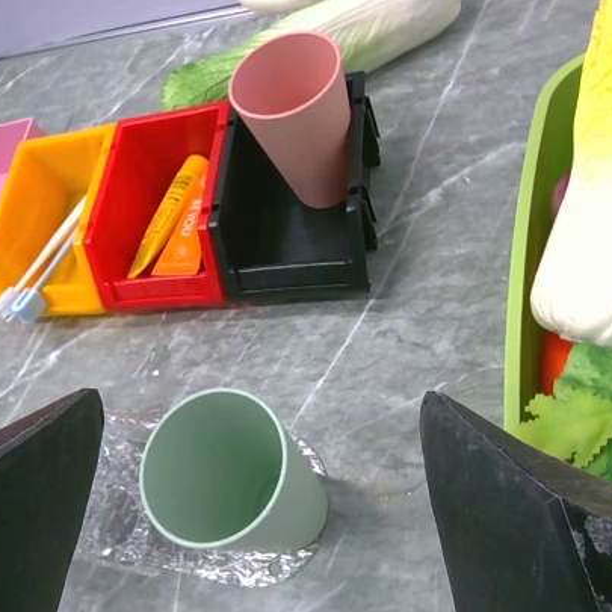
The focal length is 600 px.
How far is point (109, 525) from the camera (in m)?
0.474
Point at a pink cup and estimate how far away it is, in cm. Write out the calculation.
Location: (289, 94)
Edge pixels: (278, 37), (308, 206)
Apparent span = sqrt((308 - 278)^2 + (206 - 37)^2) = 172 px
True span: about 13.9 cm
Distance = focal length * true span / apparent span = 600 * 13.9 / 172 = 48.5 cm
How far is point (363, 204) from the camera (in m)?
0.436
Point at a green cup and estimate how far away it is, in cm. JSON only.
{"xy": [228, 482], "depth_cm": 40.3}
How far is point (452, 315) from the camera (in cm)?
45.2
